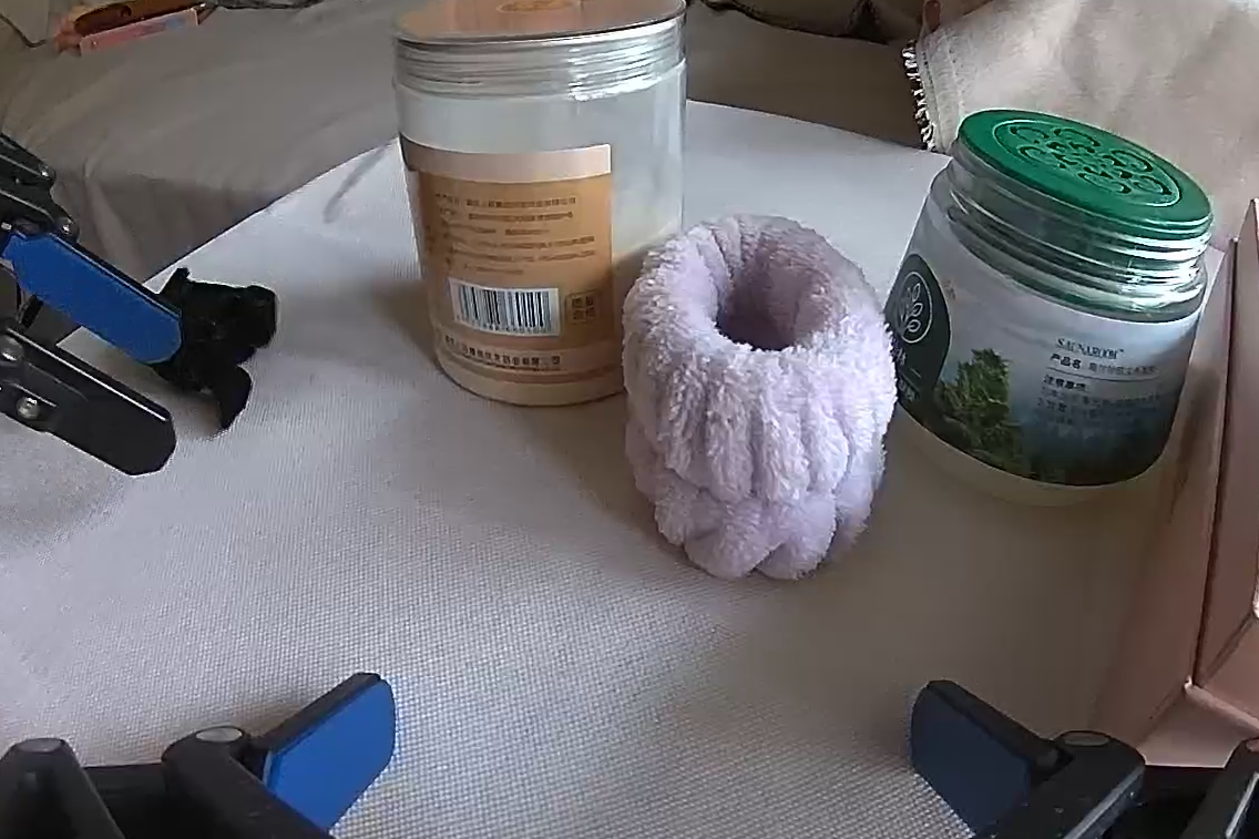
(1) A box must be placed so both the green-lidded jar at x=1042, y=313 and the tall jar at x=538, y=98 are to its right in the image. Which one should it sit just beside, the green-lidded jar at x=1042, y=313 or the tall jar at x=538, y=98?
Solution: The tall jar
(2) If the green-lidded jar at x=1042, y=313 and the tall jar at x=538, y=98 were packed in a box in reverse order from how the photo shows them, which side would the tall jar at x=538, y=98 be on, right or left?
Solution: Right
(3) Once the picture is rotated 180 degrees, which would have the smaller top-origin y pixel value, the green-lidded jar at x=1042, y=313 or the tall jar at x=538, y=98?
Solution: The green-lidded jar
